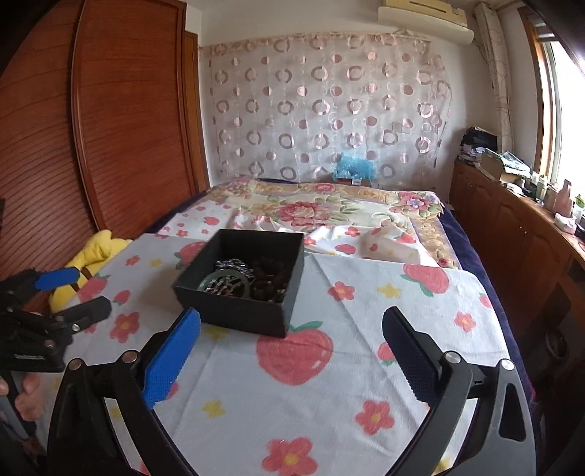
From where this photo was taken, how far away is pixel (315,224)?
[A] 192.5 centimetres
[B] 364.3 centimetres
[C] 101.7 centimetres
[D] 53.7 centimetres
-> [C]
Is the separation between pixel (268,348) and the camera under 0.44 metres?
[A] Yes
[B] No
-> [A]
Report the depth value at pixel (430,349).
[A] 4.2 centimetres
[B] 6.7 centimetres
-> [B]
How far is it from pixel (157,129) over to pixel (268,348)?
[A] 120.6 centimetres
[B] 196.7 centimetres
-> [A]
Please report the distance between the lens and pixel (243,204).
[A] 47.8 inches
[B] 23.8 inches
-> [A]
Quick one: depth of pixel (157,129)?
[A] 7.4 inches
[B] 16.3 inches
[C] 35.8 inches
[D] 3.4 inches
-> [C]
